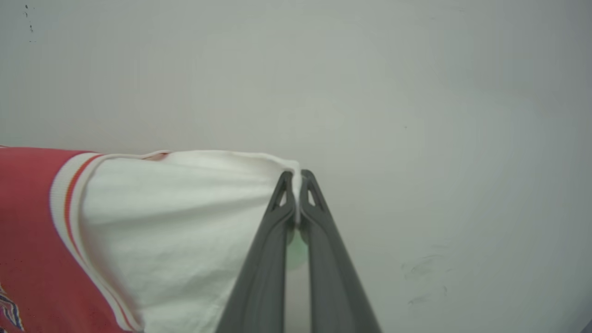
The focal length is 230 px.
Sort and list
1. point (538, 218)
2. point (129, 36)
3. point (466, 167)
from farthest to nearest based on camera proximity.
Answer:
point (538, 218) → point (466, 167) → point (129, 36)

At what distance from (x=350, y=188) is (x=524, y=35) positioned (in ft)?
1.090

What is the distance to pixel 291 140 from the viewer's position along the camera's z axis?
0.346 meters

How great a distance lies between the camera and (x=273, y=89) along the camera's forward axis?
32.0 cm

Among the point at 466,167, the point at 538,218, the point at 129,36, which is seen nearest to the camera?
the point at 129,36

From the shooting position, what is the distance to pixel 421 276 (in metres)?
0.454

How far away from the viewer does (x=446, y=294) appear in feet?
1.564

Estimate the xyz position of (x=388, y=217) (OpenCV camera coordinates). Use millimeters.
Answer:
(167, 95, 402)

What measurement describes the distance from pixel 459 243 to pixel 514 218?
117 millimetres

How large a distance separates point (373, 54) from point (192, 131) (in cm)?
28.0

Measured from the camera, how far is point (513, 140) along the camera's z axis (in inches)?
14.17

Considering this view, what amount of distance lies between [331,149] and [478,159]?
0.256 meters

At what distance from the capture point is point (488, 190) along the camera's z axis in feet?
1.298

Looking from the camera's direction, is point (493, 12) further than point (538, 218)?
No

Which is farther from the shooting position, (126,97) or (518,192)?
(518,192)

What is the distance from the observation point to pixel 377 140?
35.4 centimetres

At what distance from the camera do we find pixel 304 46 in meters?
0.306

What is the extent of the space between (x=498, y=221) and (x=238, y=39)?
0.558 metres

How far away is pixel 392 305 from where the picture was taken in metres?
0.476

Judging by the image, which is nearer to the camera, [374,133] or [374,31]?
[374,31]

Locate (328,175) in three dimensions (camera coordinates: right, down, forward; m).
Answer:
(0.054, 0.020, 0.370)

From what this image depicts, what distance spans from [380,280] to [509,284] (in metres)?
0.315

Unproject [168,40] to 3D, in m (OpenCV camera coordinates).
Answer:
(-0.169, -0.164, 0.294)
